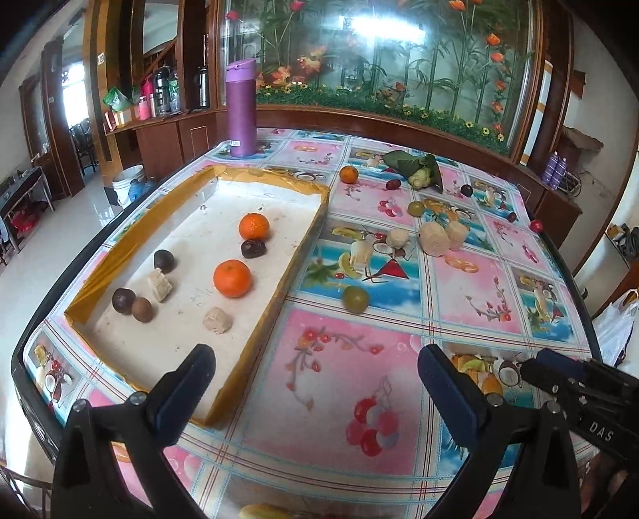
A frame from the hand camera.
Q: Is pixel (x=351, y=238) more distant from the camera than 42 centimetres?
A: no
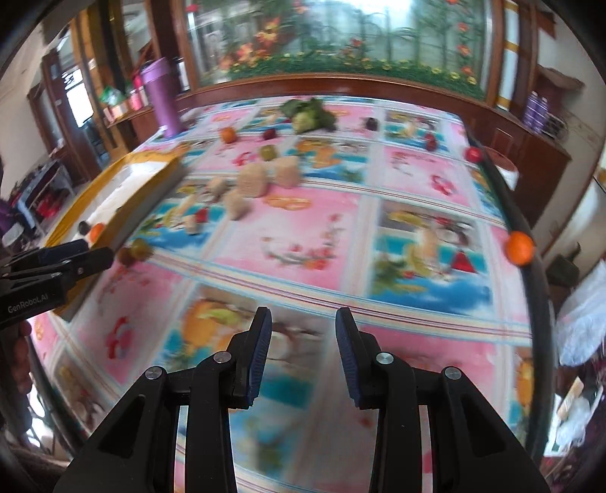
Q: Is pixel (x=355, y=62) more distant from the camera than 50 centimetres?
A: yes
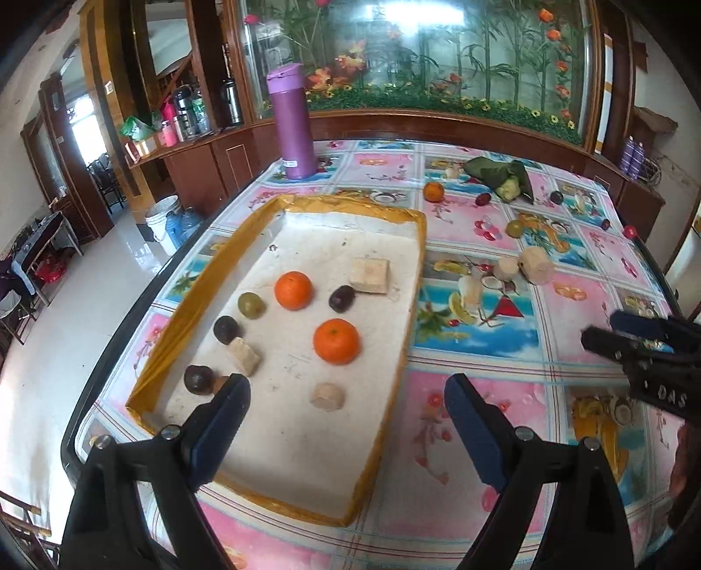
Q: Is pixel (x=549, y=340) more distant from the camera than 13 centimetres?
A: yes
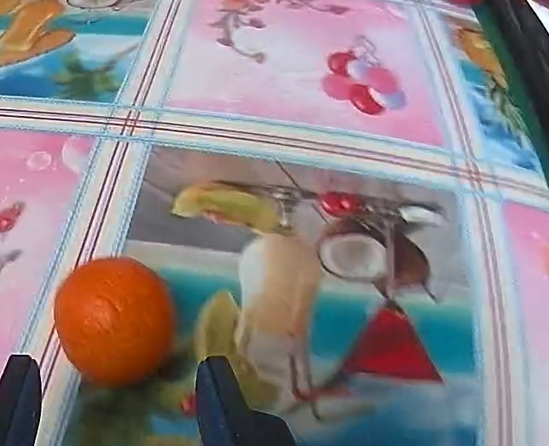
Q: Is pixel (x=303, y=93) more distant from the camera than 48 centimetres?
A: no
